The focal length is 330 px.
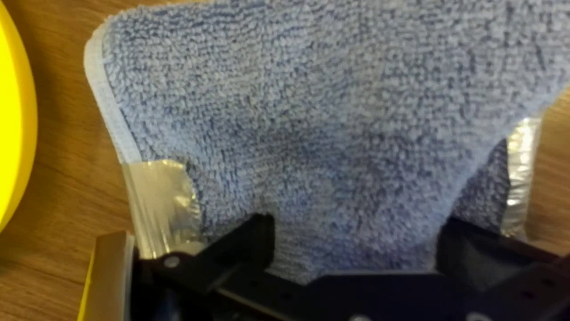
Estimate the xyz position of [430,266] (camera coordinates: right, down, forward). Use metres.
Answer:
(0.055, 0.040, 0.124)

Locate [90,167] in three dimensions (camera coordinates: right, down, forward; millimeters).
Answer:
(-91, 3, 153)

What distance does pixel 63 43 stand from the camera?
145mm

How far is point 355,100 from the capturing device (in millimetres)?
104

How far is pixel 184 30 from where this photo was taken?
10.9 cm

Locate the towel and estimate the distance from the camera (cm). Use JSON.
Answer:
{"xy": [302, 107], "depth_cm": 11.0}

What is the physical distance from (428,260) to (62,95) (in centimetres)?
17.1

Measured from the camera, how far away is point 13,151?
0.146 m

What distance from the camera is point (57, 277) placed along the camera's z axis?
164 millimetres

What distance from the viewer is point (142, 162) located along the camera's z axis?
0.125 m

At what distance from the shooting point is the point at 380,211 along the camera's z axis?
0.372 ft

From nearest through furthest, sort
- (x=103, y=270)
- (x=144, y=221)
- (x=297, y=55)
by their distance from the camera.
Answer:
1. (x=103, y=270)
2. (x=297, y=55)
3. (x=144, y=221)

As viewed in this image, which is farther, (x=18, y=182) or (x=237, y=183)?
(x=18, y=182)

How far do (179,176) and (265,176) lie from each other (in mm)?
34

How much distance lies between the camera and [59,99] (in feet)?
0.490

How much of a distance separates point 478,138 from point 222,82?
0.084 meters

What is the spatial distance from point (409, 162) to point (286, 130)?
0.138ft

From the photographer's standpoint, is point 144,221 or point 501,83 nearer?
point 501,83
